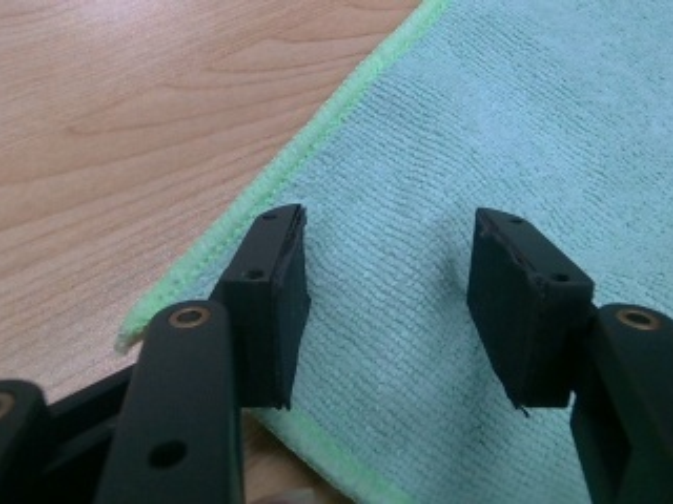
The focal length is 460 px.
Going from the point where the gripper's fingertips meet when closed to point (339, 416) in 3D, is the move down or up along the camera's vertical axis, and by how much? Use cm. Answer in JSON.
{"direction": "down", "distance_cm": 3.7}

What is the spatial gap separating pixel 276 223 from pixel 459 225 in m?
0.046

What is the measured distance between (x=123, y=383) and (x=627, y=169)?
0.141m

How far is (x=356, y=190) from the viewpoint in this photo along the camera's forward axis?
0.111 m

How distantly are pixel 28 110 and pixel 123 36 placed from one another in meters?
0.033

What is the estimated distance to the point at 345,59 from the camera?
0.139m

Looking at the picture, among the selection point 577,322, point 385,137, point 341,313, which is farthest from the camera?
point 385,137

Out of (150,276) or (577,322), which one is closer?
(577,322)

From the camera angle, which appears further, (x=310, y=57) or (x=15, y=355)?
(x=310, y=57)

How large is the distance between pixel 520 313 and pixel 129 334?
3.20 inches

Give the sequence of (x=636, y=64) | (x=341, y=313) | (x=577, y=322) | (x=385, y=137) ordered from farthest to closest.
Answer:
(x=636, y=64) → (x=385, y=137) → (x=341, y=313) → (x=577, y=322)

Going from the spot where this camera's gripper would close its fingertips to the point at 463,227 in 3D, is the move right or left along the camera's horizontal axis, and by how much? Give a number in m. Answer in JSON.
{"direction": "right", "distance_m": 0.021}

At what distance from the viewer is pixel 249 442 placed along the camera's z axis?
0.299 feet

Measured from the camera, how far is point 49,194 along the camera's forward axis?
11.3cm

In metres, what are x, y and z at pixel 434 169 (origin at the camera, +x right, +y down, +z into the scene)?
(0.025, -0.022, 0.117)

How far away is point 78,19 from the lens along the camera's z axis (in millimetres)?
133

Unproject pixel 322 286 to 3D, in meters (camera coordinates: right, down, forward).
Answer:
(-0.003, 0.008, 0.101)

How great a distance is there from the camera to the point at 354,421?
0.091 metres

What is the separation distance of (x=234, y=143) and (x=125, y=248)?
3.9 centimetres

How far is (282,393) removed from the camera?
7.8cm

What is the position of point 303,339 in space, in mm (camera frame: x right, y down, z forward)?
(-7, 18, 96)

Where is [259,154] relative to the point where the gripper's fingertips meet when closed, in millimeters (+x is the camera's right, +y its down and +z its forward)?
(-31, -21, 15)

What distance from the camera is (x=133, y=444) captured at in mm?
52

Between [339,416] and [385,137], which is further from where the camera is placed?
[385,137]

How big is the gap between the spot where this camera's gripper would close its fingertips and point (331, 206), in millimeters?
13

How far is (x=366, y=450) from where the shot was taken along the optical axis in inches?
3.52

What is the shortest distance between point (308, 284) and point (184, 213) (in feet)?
0.126
